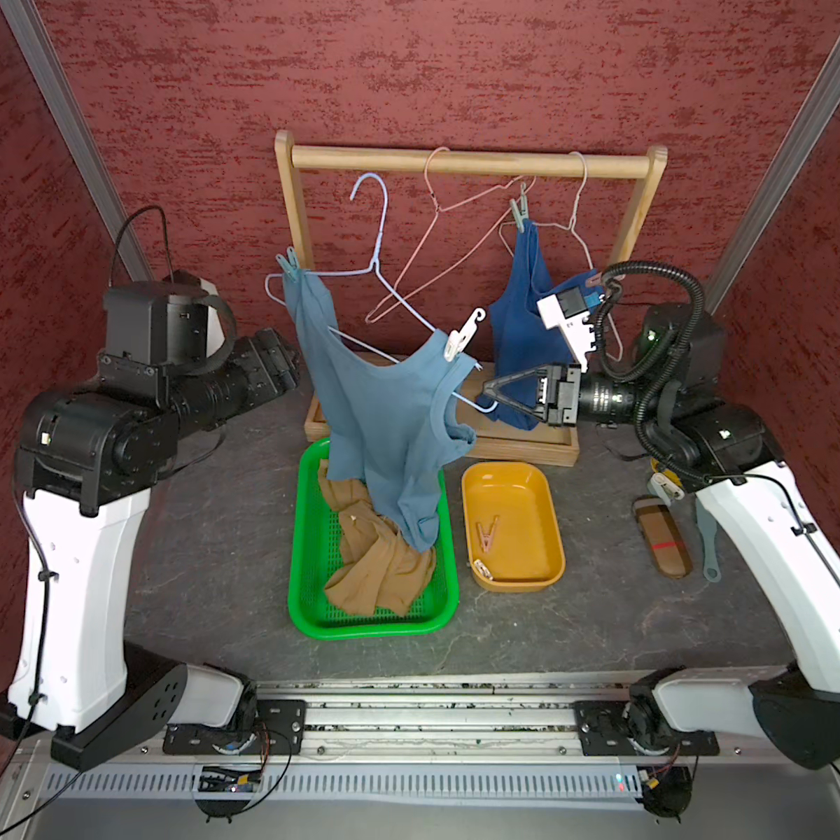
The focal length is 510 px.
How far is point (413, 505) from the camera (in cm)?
88.6
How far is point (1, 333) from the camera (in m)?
0.703
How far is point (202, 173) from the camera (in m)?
0.902
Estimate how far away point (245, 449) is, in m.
1.085
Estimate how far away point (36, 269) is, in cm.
77.3
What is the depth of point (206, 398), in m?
0.427
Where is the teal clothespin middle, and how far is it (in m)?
(521, 217), 0.866 m
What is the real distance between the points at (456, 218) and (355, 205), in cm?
18.9
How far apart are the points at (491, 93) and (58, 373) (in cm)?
82.3
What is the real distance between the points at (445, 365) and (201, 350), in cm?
29.0
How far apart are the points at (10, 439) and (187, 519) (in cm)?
33.6
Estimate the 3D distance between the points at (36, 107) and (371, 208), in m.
0.538
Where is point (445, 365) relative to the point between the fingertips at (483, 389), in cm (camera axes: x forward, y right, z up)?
2.3, -4.1, 3.0
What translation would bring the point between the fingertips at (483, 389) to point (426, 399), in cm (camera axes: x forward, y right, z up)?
6.1, -6.2, -0.9
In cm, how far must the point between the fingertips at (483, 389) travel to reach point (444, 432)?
12.2
